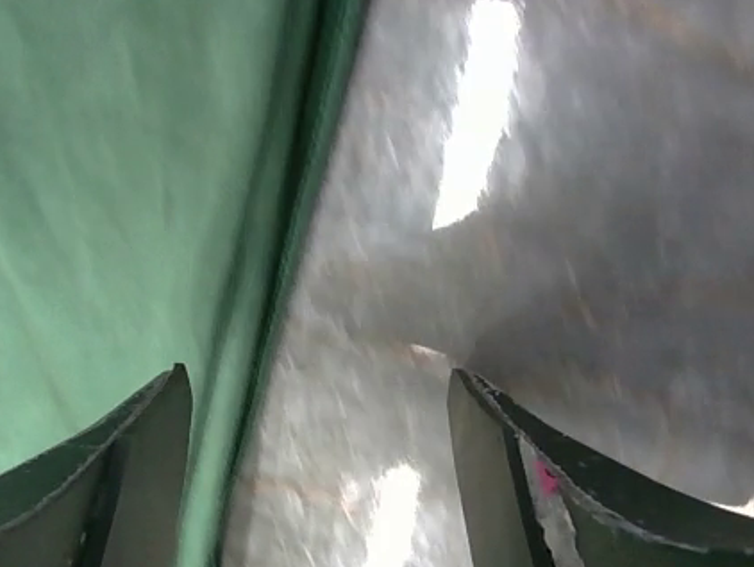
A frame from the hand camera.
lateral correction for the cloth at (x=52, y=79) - left 2.9 in
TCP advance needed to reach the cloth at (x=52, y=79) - 3.5 in
